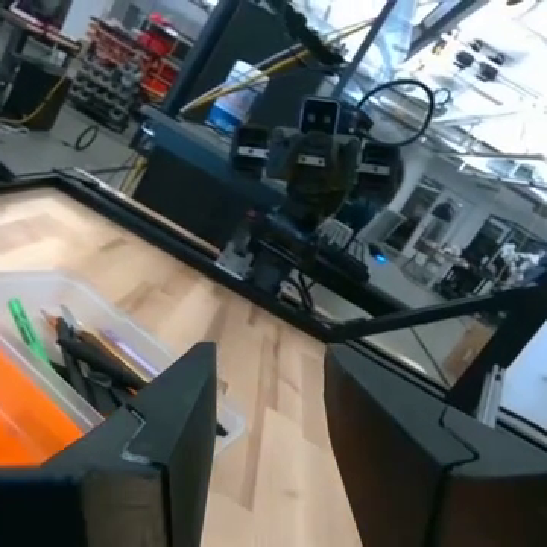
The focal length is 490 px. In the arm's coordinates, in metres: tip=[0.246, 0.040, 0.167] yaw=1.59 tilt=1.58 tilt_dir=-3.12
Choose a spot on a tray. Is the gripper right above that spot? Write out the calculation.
Tray: pixel (90, 359)
Going straight down, the gripper lands: below the image
Error right in the image ≈ -0.039 m
Error up in the image ≈ 0.242 m
Image right, in the arm's axes = (cos(yaw), sin(yaw)) = (cos(1.59), sin(1.59)) = (-0.019, 1.000)
Image up, in the arm's axes = (-sin(yaw), cos(yaw)) = (-1.000, -0.019)
Move = error right × image right + error up × image up = -0.039 × (-0.019, 1.000) + 0.242 × (-1.000, -0.019) = (-0.241, -0.044) m
Target = tip + move = (0.246, 0.040) + (-0.241, -0.044) = (0.005, -0.004) m
Length of the move = √((-0.241)² + (-0.044)²) = 0.245 m
Lined up (within 0.02 m)? 0.245 ≥ 0.02, so no
